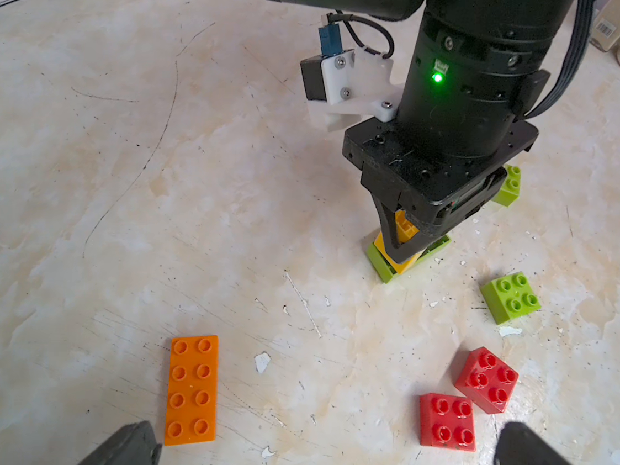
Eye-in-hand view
**Which direction, right or left as seen in the image, should the orange brick at <195, 352> be nudged to get it closer to the tall lime-green brick at <511, 301>?**
right

**If the tall lime-green brick at <511, 301> were shoved sideways into the orange brick at <195, 352>, which side of the tall lime-green brick at <511, 301> would take the hit, left or right, as the camera sees it?**
left

